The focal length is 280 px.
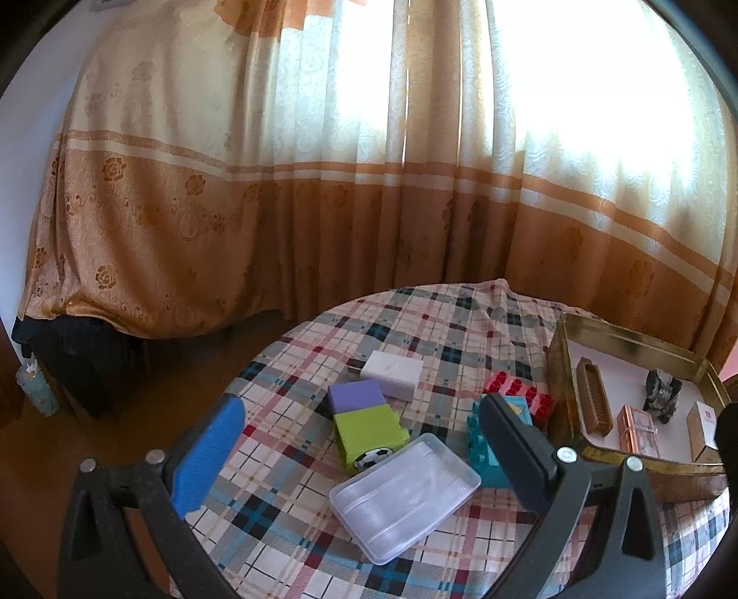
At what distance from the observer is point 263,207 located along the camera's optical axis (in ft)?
3.554

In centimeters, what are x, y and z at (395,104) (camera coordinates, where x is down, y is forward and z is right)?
(-54.0, 57.2, 9.0)

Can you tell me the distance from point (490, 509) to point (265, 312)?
1.416 meters

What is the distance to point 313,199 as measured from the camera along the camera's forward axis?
93.3 cm

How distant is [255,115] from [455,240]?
3.150 ft

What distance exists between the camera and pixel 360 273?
2.931 feet

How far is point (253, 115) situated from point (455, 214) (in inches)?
36.38

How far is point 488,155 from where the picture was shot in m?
0.520

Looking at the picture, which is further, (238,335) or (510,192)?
(238,335)

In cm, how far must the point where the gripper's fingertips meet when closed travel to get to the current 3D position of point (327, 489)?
7.9

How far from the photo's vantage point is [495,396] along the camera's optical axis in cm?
9.7

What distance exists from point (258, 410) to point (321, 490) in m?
0.081

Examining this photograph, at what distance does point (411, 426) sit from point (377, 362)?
62mm

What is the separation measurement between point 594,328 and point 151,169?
1094mm

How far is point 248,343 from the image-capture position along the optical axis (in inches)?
48.19

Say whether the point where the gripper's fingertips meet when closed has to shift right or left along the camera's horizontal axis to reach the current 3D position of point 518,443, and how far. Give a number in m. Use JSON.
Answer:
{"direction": "right", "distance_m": 0.050}

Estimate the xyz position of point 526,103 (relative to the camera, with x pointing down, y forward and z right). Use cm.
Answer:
(-45.0, 39.3, 35.0)

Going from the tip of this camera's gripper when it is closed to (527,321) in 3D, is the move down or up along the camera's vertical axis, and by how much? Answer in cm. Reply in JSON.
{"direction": "up", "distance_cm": 2.7}

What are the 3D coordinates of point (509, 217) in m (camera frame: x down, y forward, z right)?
(-0.216, 0.534, 0.328)

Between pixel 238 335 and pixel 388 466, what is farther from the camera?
pixel 238 335

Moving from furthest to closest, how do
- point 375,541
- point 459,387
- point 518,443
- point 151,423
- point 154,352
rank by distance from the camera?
1. point 154,352
2. point 151,423
3. point 459,387
4. point 375,541
5. point 518,443

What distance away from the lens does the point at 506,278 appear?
1.891 feet

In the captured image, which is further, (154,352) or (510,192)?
(154,352)

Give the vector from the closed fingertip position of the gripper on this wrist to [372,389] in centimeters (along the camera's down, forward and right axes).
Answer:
(2.2, 8.1, 0.9)

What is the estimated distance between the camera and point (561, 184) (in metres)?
0.439

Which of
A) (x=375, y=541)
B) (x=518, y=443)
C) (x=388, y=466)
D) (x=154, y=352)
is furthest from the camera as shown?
(x=154, y=352)

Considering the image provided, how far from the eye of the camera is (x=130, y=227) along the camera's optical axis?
616 mm
